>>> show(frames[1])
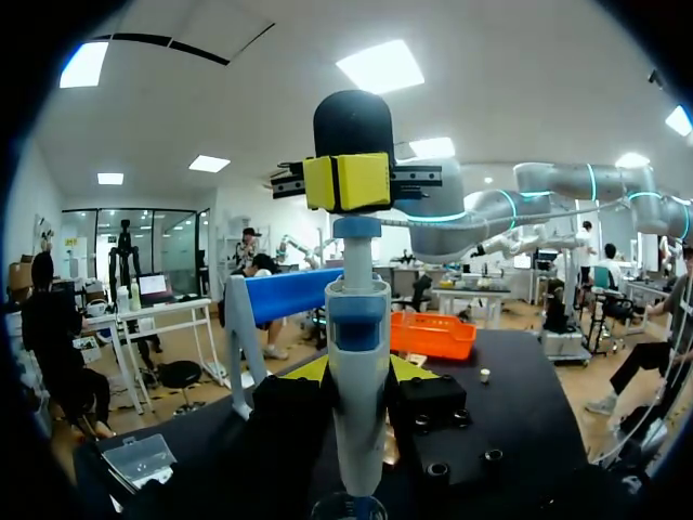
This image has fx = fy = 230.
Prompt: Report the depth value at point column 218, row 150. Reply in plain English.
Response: About 2.53 meters.

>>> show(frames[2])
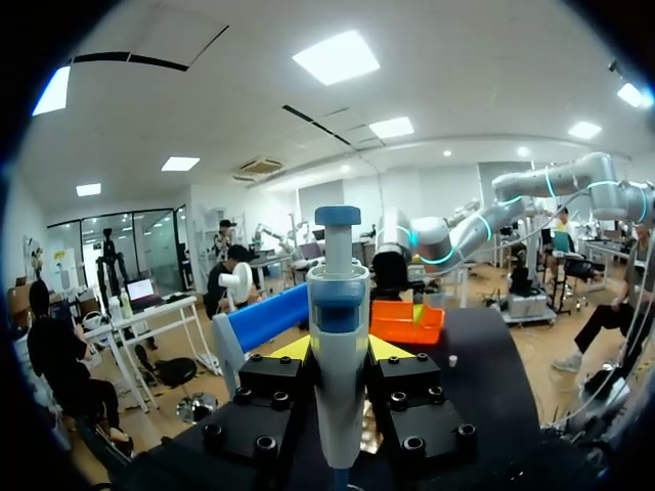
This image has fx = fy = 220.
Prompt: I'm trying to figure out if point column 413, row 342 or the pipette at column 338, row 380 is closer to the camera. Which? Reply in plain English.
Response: The pipette at column 338, row 380.

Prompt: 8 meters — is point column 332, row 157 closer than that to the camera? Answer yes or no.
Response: Yes

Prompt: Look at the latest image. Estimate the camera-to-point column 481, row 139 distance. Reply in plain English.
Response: Estimated at 2.80 meters.

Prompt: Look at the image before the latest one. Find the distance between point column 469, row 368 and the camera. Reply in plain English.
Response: 0.52 meters or so.

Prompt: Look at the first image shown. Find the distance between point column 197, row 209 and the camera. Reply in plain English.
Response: Looks like 4.64 meters.

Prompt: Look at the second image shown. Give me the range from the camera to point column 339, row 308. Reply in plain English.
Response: 0.08 meters or so.

